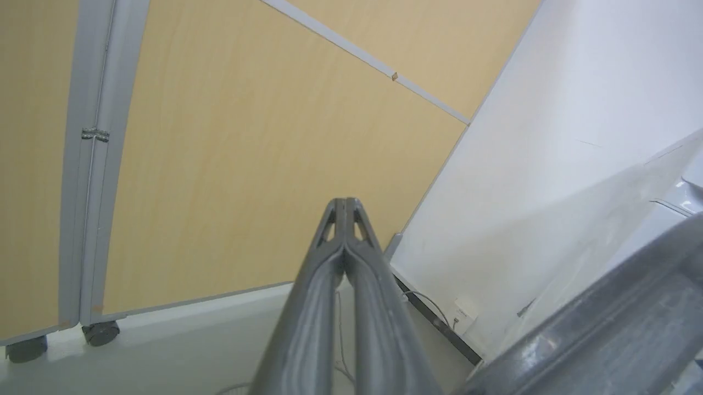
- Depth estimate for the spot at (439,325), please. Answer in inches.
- Maybe 43.1 inches.
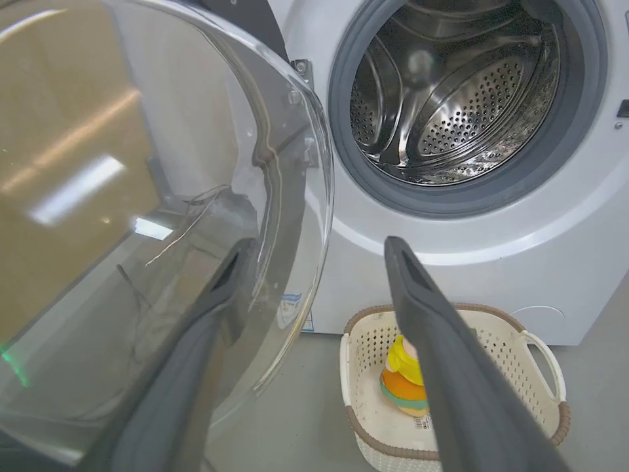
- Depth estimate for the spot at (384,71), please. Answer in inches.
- Maybe 28.1 inches.
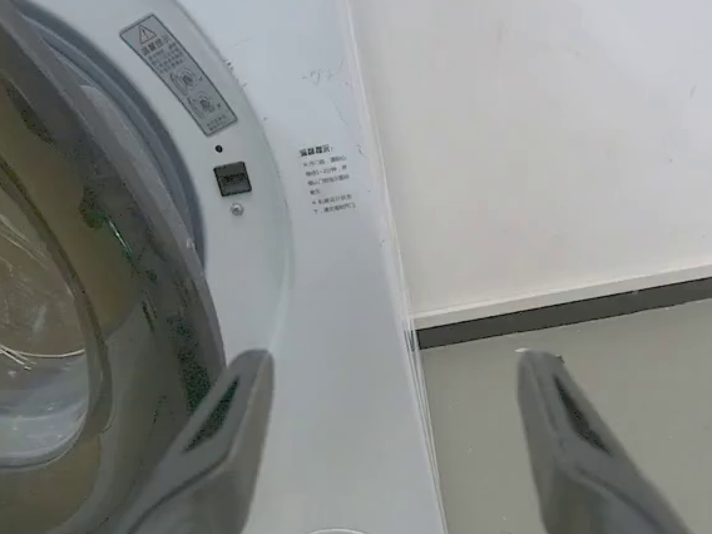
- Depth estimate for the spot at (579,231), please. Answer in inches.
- Maybe 38.4 inches.
